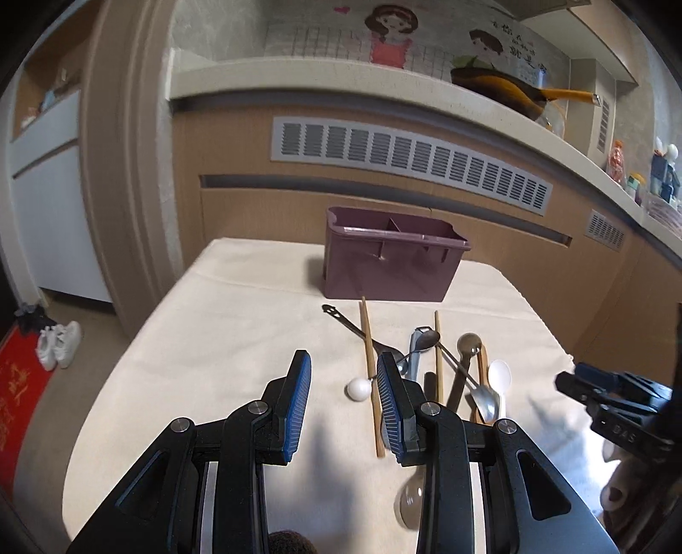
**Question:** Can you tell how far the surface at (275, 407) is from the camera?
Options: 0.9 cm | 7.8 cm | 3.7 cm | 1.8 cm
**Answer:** 7.8 cm

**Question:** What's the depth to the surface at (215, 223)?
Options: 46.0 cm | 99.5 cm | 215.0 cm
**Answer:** 46.0 cm

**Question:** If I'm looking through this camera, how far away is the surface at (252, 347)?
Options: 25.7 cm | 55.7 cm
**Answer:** 25.7 cm

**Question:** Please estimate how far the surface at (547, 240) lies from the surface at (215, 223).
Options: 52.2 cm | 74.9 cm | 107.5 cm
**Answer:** 74.9 cm

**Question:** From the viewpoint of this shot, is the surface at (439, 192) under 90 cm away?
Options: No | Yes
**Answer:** Yes

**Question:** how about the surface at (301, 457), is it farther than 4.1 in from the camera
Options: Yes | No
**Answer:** Yes

